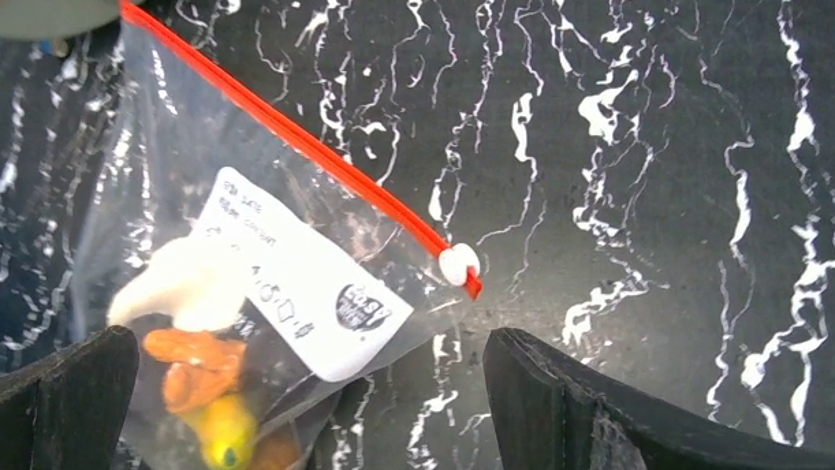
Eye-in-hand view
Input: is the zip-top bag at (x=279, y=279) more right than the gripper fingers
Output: No
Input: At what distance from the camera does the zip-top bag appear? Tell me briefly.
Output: Close to 0.298 meters.
